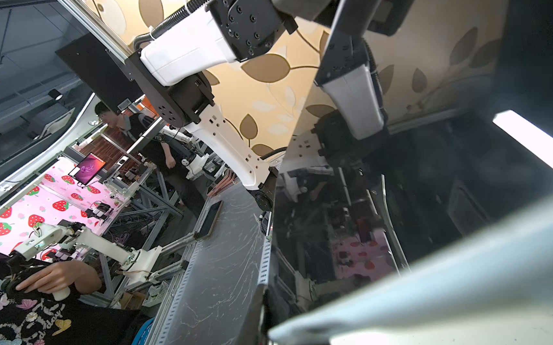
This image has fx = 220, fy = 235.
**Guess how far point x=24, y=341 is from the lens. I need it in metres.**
Around 0.693 metres.

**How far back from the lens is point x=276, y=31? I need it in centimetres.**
It's about 19.5 centimetres away.

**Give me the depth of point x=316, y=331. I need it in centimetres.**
The camera is 7.0 centimetres from point x=316, y=331.

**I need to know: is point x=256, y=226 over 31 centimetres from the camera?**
Yes.

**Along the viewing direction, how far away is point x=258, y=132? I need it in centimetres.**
Estimated at 83.0 centimetres.

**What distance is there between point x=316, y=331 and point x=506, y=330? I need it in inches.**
Looks like 12.7 inches.

